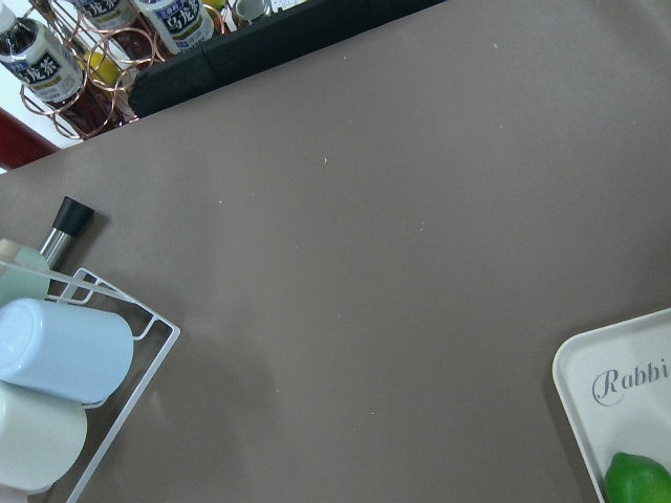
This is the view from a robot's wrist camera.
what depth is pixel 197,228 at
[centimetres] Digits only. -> 51.3
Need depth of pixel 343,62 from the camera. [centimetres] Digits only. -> 54.0
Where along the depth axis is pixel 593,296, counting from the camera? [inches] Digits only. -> 17.2
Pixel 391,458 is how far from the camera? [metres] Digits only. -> 0.425
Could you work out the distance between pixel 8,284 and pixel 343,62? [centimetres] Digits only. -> 38.8
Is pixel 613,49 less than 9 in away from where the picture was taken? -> No
